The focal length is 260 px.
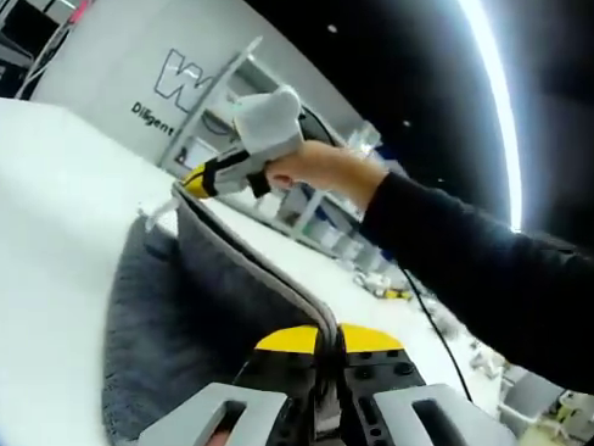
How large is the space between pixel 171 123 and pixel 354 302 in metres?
2.34

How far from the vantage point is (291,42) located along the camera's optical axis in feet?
8.29

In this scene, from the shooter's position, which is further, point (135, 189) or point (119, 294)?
point (135, 189)

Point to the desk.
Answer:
[22, 235]

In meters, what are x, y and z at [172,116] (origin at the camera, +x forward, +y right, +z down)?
(2.153, -1.238, -1.002)

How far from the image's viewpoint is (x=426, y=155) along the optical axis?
11.892ft

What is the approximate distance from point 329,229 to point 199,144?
6.051 feet

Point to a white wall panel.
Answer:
(127, 40)

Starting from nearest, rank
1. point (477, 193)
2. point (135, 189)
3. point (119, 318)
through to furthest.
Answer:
point (119, 318) → point (135, 189) → point (477, 193)

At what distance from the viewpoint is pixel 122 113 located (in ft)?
6.10

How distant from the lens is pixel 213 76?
2200mm

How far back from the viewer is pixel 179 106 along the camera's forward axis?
7.067ft

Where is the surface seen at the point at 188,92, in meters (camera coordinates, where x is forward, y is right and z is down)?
(2.137, -1.098, -1.246)

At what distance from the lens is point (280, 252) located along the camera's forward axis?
0.86 metres

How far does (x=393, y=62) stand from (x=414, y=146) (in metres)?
1.60

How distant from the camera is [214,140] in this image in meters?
2.44

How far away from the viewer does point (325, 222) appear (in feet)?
10.64

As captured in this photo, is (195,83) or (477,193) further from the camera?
(477,193)

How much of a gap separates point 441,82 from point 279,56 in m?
1.82

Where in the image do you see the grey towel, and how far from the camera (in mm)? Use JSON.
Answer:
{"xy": [191, 296], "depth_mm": 246}
